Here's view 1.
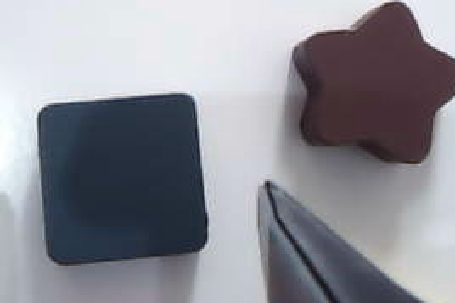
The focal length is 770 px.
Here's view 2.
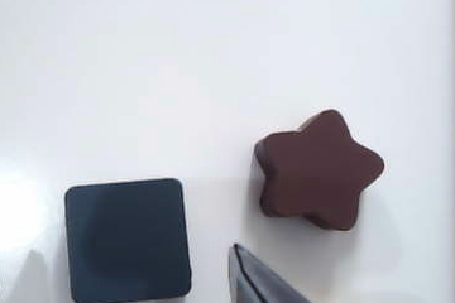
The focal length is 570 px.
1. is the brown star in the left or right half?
right
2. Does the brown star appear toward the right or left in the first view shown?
right
